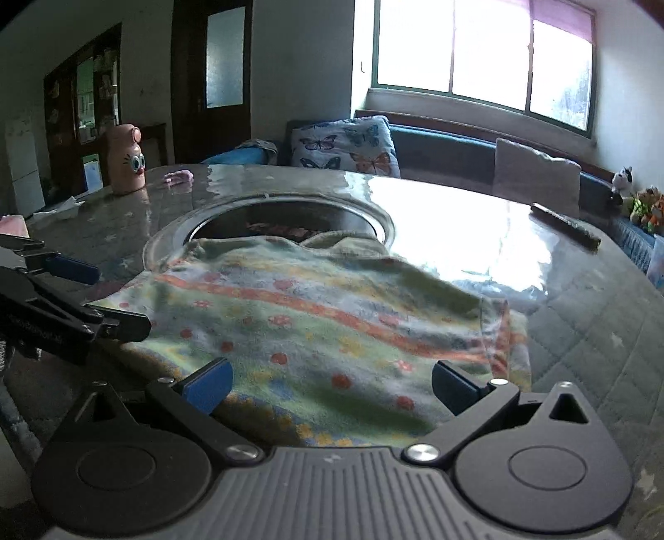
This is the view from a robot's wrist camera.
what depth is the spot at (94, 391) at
Around 0.07 m
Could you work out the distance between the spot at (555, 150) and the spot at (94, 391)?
Around 2.79 m
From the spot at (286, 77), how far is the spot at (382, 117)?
Around 0.79 m
